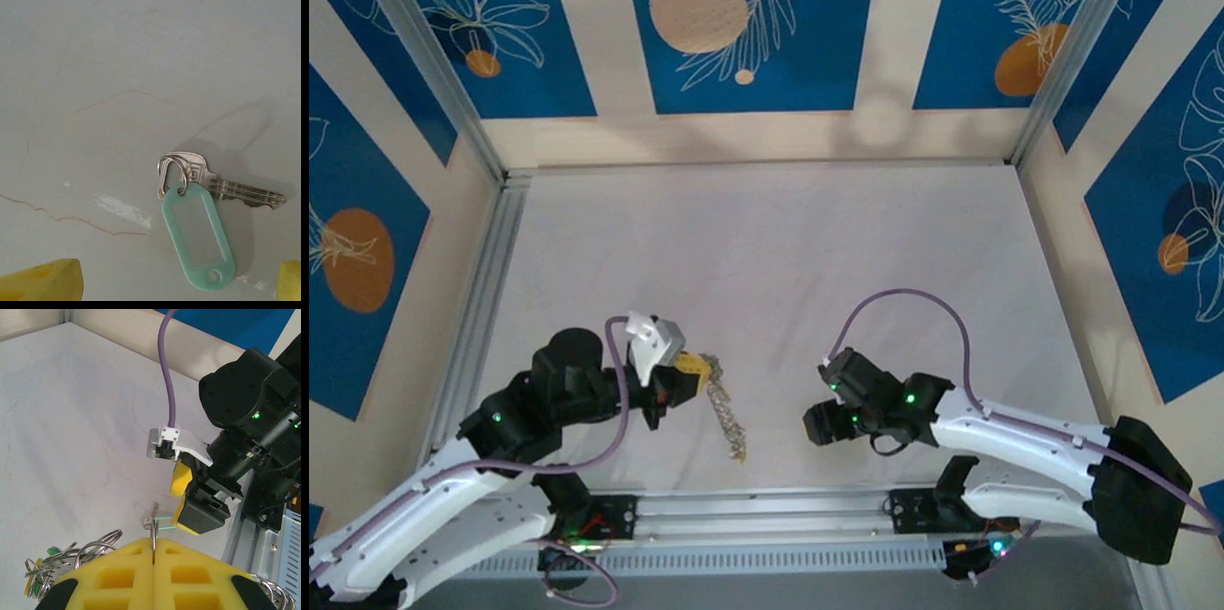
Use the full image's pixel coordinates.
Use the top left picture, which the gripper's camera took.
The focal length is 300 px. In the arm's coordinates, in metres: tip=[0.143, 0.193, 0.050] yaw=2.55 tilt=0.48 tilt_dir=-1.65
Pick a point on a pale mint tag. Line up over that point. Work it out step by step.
Pale mint tag: at (198, 234)
Where the gripper would land: (200, 241)
Error right in the picture: about 0.000 m
Error up in the picture: about 0.002 m
Picture right, in the arm's axes = (cos(yaw), sin(yaw)) = (cos(2.55), sin(2.55)) = (-0.830, 0.558)
Picture up, in the arm's axes = (-sin(yaw), cos(yaw)) = (-0.558, -0.830)
Move = error right * picture right + error up * picture up = 0.000 * (-0.830, 0.558) + 0.002 * (-0.558, -0.830) = (-0.001, -0.002) m
Target = tip + move = (0.143, 0.193) + (-0.001, -0.002) = (0.142, 0.191) m
Length of the move = sqrt((-0.001)^2 + (-0.002)^2) = 0.002 m
Lined up already (within 0.02 m)? 0.002 < 0.02, so yes
